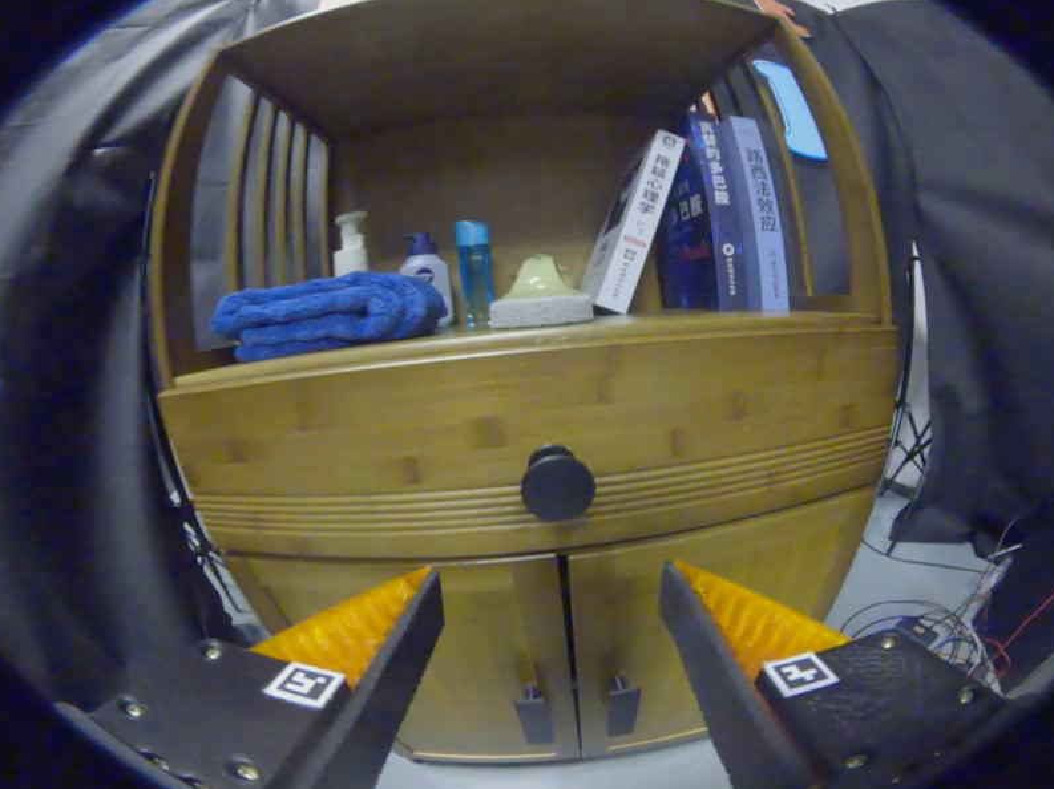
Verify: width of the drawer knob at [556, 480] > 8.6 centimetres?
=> No
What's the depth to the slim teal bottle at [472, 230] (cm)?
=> 46.3 centimetres
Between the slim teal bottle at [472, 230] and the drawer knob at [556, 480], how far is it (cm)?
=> 38.6 centimetres
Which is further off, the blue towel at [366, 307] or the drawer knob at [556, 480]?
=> The blue towel
